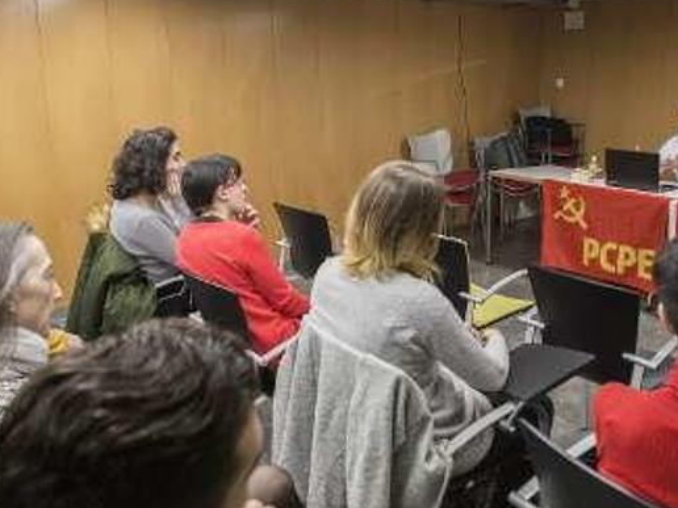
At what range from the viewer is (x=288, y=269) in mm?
4669

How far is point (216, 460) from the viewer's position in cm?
61

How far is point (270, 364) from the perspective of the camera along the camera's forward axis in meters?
2.28

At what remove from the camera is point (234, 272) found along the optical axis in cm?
230

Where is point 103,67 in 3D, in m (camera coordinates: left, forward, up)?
(1.57, 4.55, 1.25)

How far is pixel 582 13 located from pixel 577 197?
10.8 ft

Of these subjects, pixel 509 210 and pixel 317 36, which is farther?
pixel 509 210

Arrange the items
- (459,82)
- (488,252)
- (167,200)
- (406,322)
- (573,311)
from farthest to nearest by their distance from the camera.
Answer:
(459,82)
(488,252)
(167,200)
(573,311)
(406,322)

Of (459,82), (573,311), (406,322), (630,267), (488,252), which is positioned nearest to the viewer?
(406,322)

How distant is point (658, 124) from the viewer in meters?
6.39

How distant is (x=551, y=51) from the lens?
287 inches

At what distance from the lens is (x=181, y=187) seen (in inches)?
103

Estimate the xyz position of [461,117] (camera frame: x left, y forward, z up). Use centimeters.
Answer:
(-127, 675, 141)

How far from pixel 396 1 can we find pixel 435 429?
512cm

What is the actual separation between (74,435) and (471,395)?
1.28m

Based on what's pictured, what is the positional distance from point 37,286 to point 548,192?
4.04 m

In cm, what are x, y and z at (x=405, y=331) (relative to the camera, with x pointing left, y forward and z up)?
(-16, 156, -18)

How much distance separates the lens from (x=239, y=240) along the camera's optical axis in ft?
7.56

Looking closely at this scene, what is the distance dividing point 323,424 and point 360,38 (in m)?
4.83

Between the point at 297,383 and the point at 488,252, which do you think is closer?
the point at 297,383

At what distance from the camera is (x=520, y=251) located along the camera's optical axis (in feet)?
19.2

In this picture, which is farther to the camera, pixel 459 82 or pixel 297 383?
pixel 459 82

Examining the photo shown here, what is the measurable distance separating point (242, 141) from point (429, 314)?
13.0ft
